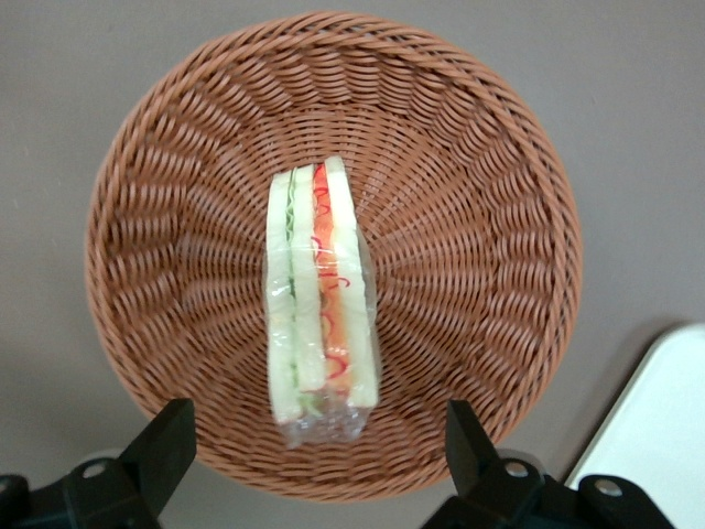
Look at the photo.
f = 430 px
Query: how far is the basket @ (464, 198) off the gripper line vertically in the hand cam
[centimetres] Roughly is fine. Write numbers in words.
Result: up by eight centimetres
Query: Is the target, the basket, left or right of where the fingers are?
Result: right
Query: gripper pushed 9 centimetres where it points... still short of the basket?
Result: yes
